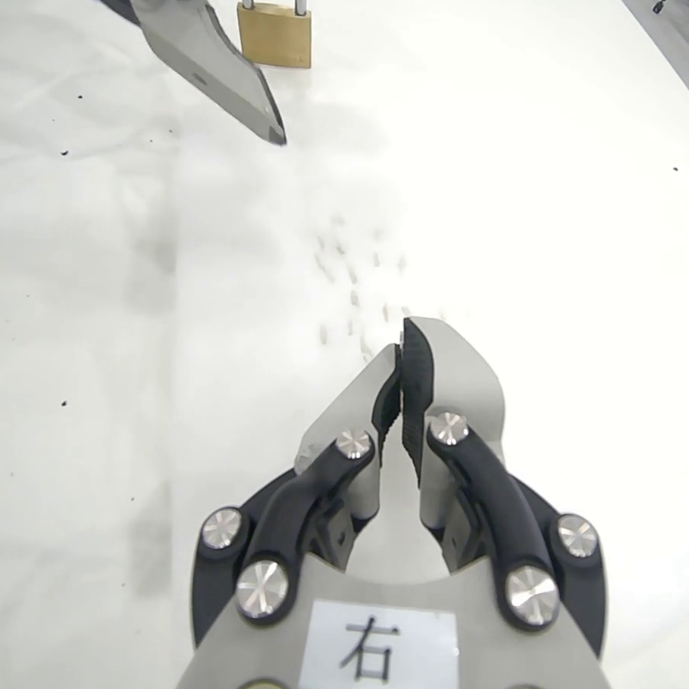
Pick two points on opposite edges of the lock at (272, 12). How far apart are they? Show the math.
Actual size ≈ 4.5 cm
Edges: (236, 12), (310, 12)
Size in the image = 310 − 236 = 74 px
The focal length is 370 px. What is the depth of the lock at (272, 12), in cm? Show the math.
Distance = focal length × actual size ÷ size in the image = 370 × 4.5 ÷ 74 = 22.5 cm
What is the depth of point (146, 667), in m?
0.121
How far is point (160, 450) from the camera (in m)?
0.148
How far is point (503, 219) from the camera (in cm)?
23.1
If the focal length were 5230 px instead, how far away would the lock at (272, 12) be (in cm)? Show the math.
Distance = focal length × actual size ÷ size in the image = 5230 × 4.5 ÷ 74 = 318.0 cm
